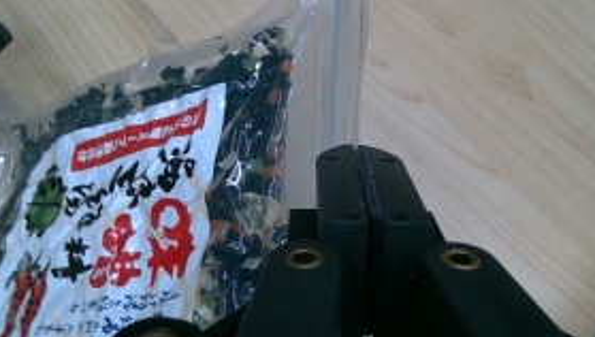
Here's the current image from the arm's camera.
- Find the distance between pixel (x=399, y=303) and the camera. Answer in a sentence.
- Relative to the camera, pixel (x=399, y=303) sits at a depth of 8.2 cm.
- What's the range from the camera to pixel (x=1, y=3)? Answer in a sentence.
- Along the camera's viewing axis, pixel (x=1, y=3) is 30.1 cm out.
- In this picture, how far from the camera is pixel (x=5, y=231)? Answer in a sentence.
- The distance between the camera and pixel (x=5, y=231) comes out to 23.6 cm.
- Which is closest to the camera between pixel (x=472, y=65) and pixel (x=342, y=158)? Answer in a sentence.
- Measured from the camera, the closer of pixel (x=472, y=65) and pixel (x=342, y=158) is pixel (x=342, y=158).
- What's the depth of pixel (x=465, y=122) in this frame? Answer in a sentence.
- The z-distance from the camera to pixel (x=465, y=122) is 29.0 cm.
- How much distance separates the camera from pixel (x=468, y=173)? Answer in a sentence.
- From the look of it, pixel (x=468, y=173) is 27.6 cm from the camera.
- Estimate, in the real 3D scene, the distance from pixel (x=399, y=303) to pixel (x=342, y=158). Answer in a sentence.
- Pixel (x=342, y=158) lies at a distance from pixel (x=399, y=303) of about 4.4 cm.
